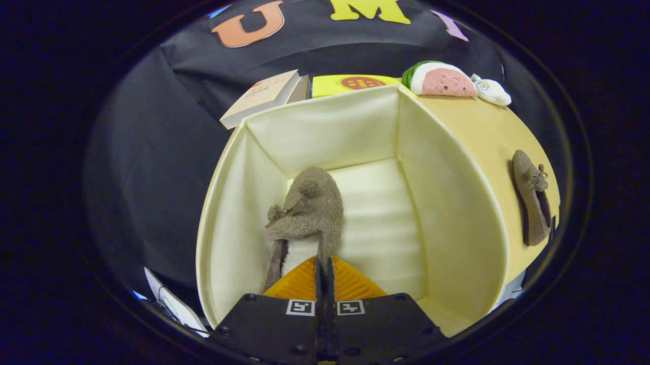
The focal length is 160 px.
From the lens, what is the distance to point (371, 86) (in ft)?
1.122

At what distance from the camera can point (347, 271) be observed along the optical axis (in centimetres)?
10.3

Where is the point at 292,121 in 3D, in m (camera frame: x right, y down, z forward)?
(-0.043, -0.084, 0.170)

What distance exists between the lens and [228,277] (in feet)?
0.309

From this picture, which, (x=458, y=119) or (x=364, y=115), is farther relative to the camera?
(x=458, y=119)

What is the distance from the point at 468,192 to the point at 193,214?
3.193 ft

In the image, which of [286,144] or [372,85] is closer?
[286,144]

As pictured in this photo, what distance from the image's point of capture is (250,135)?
0.172 m

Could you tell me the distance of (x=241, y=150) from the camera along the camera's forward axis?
156 millimetres

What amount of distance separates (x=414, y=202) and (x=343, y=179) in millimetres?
112

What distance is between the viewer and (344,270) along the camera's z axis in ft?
0.347

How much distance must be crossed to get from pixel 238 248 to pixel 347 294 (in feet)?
0.345

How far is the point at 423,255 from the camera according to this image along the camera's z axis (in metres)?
0.163

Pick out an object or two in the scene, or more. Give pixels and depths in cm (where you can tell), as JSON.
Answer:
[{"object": "open cream box", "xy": [452, 203], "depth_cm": 10.5}, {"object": "fuzzy brown shoe", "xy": [310, 208]}]

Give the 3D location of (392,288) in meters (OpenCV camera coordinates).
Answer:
(0.076, 0.146, 0.150)

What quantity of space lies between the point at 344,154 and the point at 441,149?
0.461 feet

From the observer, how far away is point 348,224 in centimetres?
21.1

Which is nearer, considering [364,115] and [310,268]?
[310,268]
